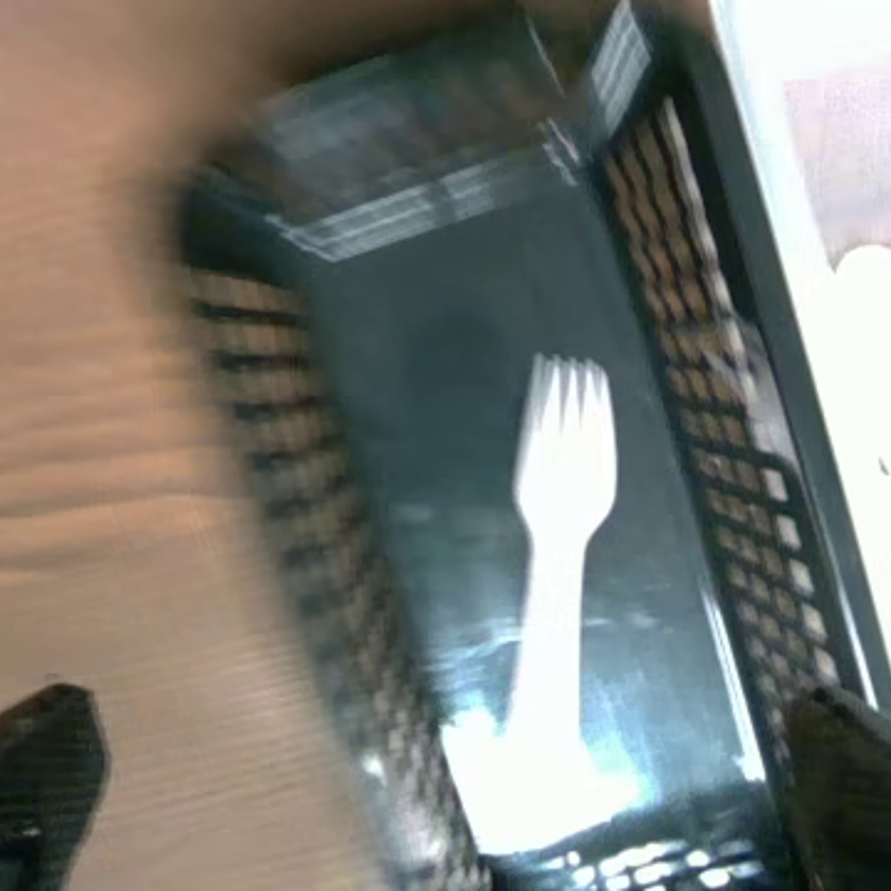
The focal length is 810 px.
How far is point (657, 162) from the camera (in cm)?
19.9
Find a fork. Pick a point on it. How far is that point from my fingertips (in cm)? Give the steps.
Where the fingertips would meet: at (426, 731), depth ≈ 9.5 cm
Fork: at (568, 429), depth ≈ 26.1 cm
Forward = object depth − fingertip depth = 26.1 − 9.5 = 16.6 cm
Right of the fingertips ≈ 4.4 cm
Down from the fingertips ≈ -4.0 cm
Distance = √(forward² + right² + down²) = √(16.6² + 4.4² + (-4.0)²) = 17.6 cm
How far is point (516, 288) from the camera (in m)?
0.256
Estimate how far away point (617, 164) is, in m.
0.225
